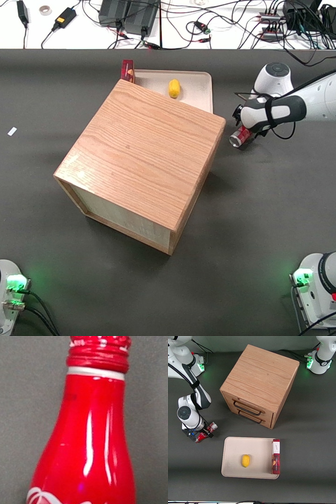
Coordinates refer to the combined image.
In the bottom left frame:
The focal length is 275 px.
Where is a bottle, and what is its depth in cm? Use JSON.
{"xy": [84, 476], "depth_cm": 10.9}
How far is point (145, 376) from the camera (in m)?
0.15
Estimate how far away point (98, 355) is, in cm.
11.4
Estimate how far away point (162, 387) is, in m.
0.15
